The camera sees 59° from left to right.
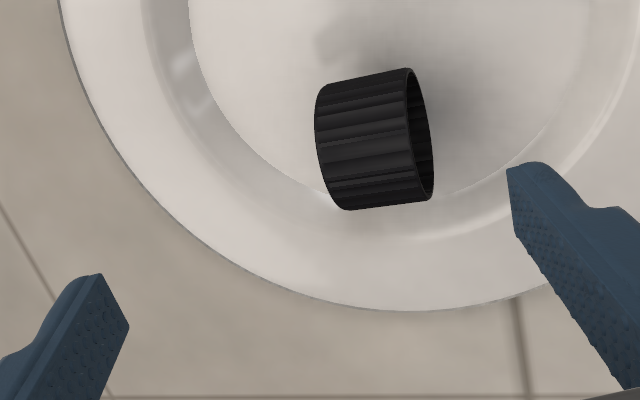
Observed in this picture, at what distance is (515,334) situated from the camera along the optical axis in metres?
0.309

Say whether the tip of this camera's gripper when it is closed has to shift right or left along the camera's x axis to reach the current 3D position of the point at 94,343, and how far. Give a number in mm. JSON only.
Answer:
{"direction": "left", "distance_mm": 53}

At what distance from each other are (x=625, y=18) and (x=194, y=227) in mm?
216

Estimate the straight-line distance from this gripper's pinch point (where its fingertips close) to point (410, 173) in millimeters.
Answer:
60

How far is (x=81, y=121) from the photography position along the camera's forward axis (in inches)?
12.18

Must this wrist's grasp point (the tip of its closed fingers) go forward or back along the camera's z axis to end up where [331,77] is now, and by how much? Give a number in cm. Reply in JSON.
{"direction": "forward", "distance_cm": 10.3}

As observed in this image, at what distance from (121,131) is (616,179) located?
0.227 metres

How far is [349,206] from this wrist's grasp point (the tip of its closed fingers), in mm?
67

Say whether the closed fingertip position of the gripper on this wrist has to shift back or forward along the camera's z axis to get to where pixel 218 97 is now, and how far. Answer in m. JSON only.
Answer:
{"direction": "forward", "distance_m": 0.122}

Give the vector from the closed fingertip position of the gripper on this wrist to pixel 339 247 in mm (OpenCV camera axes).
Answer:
(13, 10, 133)

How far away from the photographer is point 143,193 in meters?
0.324

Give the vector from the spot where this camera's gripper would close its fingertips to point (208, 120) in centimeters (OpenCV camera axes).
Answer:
(-5.1, -5.3, 12.4)

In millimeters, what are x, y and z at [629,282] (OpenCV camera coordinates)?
(52, 14, 95)

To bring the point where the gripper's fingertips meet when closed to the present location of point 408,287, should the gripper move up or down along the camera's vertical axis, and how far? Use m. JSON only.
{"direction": "down", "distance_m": 0.030}

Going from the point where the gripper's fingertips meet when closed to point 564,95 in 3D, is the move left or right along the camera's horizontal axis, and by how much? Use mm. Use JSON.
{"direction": "right", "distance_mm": 106}

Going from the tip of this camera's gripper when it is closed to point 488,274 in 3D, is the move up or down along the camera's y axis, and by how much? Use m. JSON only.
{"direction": "down", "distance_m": 0.022}

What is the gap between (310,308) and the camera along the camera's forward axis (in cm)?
33.6

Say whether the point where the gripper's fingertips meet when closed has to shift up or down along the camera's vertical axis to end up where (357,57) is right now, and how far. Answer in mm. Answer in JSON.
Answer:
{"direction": "up", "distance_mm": 77}

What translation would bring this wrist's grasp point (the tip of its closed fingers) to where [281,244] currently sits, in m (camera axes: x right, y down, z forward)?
(-0.016, 0.009, 0.139)

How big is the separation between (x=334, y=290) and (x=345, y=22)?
135 mm
